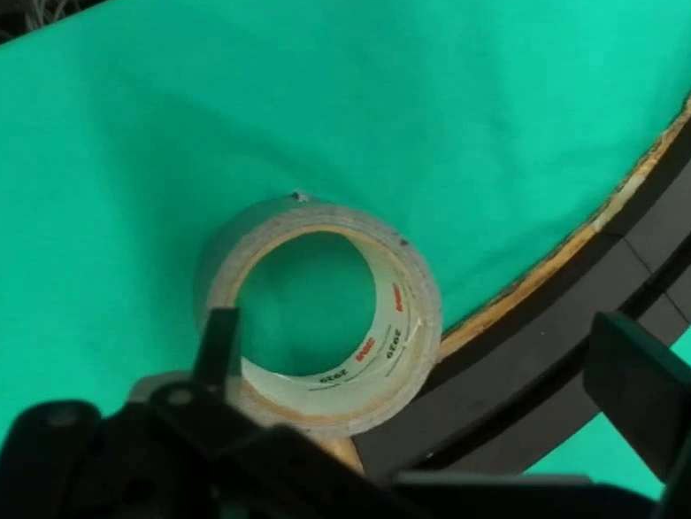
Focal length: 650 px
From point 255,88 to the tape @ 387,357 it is 0.14 m.
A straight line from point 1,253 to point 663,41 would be 0.34 m long.
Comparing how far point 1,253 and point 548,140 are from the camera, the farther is point 548,140.
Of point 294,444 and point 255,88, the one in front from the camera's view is point 294,444.
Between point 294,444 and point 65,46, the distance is 0.23 m.
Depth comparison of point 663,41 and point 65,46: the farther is point 663,41.
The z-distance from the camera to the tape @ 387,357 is 0.30 m.
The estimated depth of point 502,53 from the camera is 0.33 m.
